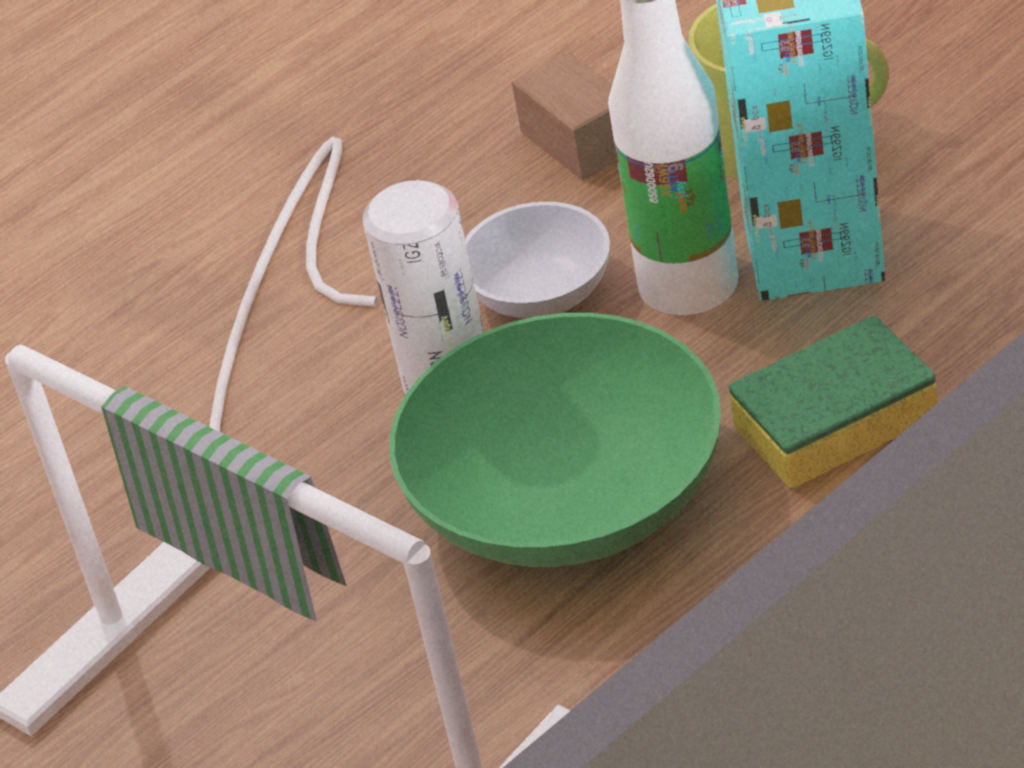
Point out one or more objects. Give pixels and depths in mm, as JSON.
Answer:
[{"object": "bowl", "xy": [537, 258], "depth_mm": 1756}]

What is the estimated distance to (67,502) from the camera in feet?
4.957

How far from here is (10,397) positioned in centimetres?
174.2

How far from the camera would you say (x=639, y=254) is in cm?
169.2

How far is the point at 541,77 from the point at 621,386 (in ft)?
0.886

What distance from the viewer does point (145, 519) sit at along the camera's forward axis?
144.5 cm

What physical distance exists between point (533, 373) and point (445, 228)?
0.111 meters

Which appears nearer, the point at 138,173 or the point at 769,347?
the point at 769,347

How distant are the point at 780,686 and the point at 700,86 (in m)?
0.673

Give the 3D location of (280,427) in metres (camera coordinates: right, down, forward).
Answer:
(-0.134, 0.025, 1.687)

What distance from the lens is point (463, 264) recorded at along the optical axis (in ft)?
5.312

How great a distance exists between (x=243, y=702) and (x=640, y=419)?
0.910 ft

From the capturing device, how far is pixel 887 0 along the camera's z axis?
6.234 feet

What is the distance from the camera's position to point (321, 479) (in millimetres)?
1650

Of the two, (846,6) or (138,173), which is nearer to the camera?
(846,6)

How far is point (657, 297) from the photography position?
5.592 ft

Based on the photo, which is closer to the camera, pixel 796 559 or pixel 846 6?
pixel 796 559

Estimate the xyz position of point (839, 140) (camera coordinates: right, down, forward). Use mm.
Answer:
(183, -136, 1627)
